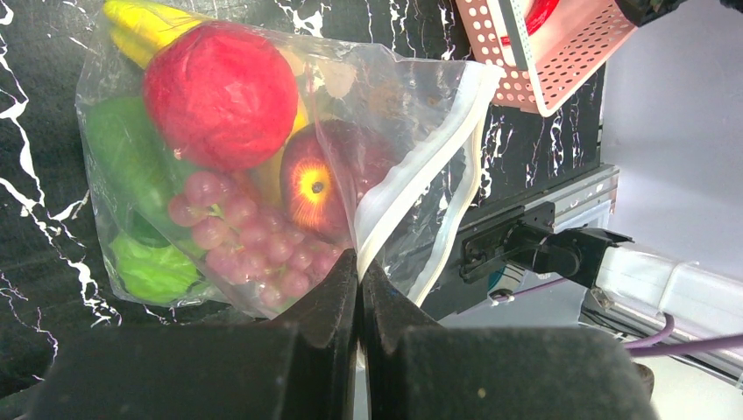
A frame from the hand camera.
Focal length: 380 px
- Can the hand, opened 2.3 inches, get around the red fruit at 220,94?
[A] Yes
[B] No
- [B] No
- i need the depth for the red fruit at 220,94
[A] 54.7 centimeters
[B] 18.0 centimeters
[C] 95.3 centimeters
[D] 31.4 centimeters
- [B] 18.0 centimeters
